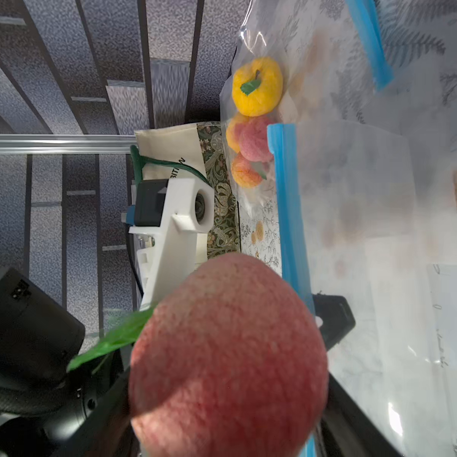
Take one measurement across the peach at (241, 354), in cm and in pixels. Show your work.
Real size ≈ 6.0 cm
Endpoints: (132, 354), (326, 354)
Apparent size = 326 − 132 = 194 px
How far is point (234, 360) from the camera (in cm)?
7.2
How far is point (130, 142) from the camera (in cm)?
74.2
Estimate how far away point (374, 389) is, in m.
0.25
